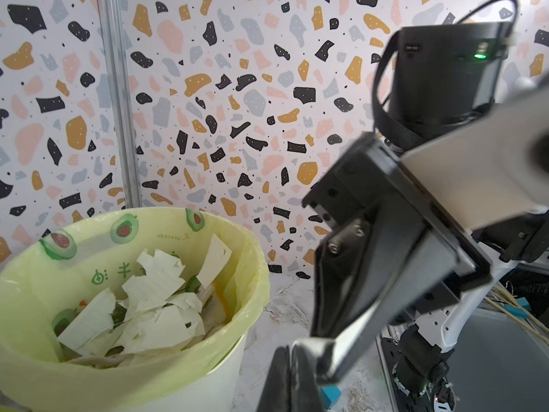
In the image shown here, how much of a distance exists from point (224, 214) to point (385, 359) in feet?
1.803

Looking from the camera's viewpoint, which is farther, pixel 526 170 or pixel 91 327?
pixel 91 327

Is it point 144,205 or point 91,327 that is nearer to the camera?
point 91,327

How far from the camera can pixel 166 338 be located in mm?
290

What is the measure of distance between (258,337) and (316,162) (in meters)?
0.432

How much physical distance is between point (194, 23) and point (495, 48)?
24.68 inches

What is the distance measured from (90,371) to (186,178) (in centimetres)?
58.2

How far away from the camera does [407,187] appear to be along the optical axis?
0.122 m

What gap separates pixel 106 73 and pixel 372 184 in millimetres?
709

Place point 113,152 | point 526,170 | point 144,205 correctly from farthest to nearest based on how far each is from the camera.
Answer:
point 144,205
point 113,152
point 526,170

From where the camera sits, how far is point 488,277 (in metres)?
0.132

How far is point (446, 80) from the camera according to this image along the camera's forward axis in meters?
0.151

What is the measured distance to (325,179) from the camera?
15.3 cm

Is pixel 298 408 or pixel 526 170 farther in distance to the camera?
pixel 526 170

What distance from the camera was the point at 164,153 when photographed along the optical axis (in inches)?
28.31

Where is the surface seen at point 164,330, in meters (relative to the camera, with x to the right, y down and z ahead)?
(-0.129, 0.138, 0.303)

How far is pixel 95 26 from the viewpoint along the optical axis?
1.897 feet

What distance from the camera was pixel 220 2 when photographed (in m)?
0.579

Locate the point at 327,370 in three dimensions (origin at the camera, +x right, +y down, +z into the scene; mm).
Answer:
(20, 59, 93)

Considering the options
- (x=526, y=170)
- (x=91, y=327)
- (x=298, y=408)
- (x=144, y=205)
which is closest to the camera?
(x=298, y=408)

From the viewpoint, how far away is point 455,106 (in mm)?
156

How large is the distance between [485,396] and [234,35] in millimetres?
947

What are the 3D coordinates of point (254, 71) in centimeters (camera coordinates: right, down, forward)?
(-4.5, -29.9, 61.9)
